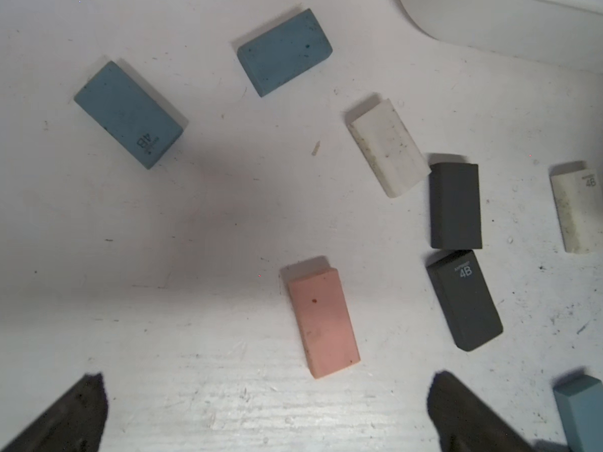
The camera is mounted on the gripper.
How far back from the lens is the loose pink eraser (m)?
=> 0.16m.
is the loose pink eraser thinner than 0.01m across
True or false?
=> False.
